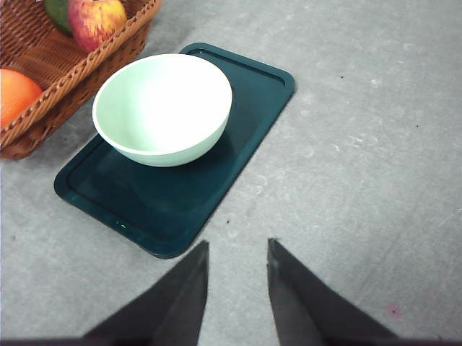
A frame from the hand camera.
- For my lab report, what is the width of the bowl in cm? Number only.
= 13.4
